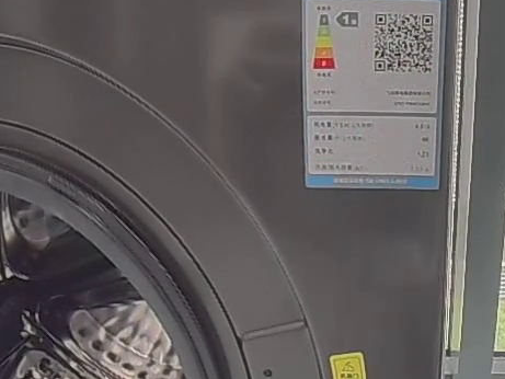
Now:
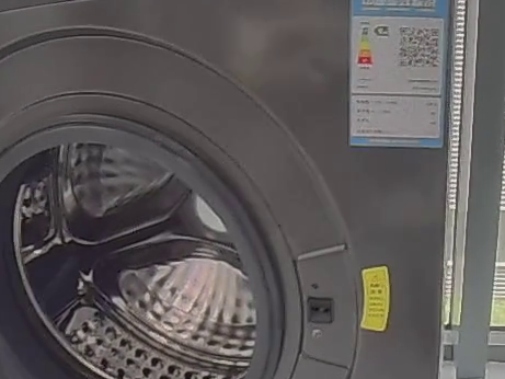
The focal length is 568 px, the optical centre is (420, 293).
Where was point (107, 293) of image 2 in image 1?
[57, 334]
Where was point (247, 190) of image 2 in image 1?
[171, 247]
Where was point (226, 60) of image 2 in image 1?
[130, 70]
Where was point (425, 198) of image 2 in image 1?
[415, 260]
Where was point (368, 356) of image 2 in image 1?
out of view
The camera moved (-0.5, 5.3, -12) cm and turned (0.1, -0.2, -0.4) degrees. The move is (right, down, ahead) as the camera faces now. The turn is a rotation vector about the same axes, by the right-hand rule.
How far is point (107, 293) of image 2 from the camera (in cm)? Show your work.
In image 1: (57, 334)
Lens distortion: too large to triangulate
Estimated depth ≈ 71.8 cm
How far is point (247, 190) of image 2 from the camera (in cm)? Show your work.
In image 1: (171, 247)
Lens distortion: too large to triangulate
Estimated depth ≈ 42.5 cm
